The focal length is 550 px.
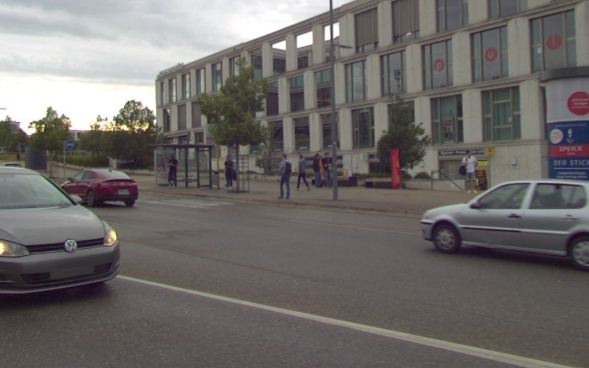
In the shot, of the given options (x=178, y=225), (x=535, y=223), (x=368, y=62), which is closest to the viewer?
(x=535, y=223)

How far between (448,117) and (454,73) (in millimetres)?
3123

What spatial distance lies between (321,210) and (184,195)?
415 inches

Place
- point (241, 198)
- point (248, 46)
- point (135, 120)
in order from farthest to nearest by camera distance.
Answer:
1. point (248, 46)
2. point (135, 120)
3. point (241, 198)

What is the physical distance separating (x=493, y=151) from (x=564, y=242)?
29.0 metres

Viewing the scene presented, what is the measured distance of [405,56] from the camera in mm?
42116

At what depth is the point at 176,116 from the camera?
74.7 metres

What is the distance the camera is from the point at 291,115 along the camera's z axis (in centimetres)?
5355

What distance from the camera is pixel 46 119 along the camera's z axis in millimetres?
44448

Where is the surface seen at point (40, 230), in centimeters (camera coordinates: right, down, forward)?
(-318, 56, 681)

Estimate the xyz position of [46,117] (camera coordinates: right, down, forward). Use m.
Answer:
(-20.53, -5.33, 44.47)

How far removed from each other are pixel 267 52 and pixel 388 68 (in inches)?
666

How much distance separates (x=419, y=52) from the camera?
41.1 meters

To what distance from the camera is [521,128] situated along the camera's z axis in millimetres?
35026

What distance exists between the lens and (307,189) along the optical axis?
2765cm

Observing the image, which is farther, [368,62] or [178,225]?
[368,62]

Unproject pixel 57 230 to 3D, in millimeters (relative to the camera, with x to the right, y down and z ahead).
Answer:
(-3107, 594, 7123)

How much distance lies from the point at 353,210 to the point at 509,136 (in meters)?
21.5

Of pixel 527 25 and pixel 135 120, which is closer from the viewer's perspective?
pixel 527 25

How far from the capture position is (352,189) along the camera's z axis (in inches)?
1157

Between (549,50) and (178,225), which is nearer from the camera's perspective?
(178,225)

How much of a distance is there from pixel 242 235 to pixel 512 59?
91.7 feet

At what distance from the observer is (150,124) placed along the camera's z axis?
177ft
